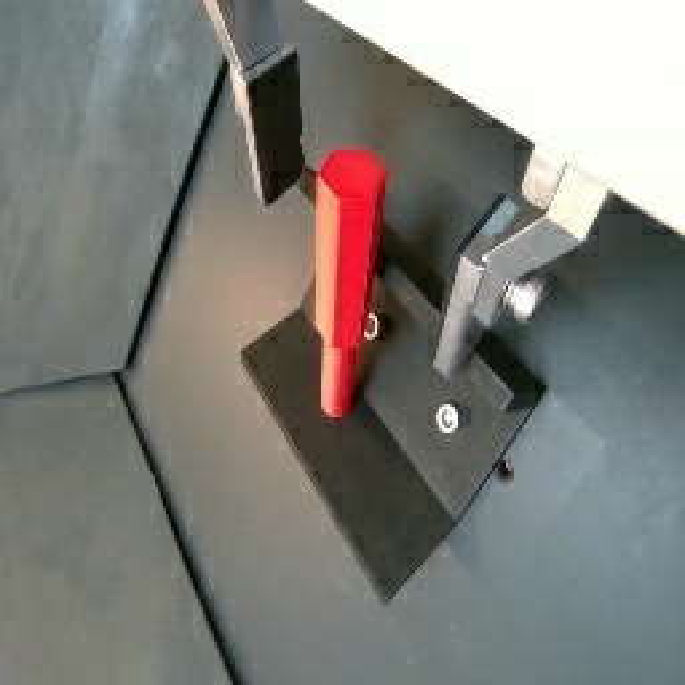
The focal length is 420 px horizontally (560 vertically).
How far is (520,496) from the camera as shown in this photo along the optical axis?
0.17 m

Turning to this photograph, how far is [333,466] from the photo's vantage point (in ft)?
0.63

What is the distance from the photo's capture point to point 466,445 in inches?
7.02

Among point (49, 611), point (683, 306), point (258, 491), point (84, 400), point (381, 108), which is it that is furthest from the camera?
point (84, 400)

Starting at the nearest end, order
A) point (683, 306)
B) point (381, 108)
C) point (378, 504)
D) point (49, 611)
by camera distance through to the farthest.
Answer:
point (683, 306) < point (378, 504) < point (381, 108) < point (49, 611)

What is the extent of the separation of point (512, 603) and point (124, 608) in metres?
0.26

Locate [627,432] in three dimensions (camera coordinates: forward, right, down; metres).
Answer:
(0.149, 0.105, 0.024)

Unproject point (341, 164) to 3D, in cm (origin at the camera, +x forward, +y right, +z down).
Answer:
(13.4, 0.2, -4.3)

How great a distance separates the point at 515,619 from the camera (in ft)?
0.56

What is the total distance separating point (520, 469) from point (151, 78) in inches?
11.97

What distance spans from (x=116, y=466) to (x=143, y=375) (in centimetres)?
6.0

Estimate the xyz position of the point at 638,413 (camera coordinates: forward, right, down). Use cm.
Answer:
(14.7, 10.8, 1.9)

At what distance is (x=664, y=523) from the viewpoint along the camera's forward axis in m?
0.14

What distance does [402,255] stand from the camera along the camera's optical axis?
0.18 meters

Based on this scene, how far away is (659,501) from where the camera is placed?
0.14m

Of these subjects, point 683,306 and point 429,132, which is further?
point 429,132

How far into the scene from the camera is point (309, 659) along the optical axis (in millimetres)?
238

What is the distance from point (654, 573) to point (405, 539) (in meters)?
0.09

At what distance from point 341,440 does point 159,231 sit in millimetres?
219

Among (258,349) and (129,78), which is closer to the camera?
(258,349)

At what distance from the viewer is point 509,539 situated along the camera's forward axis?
6.81 inches

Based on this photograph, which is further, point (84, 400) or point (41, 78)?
point (84, 400)

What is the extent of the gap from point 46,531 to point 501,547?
332 mm
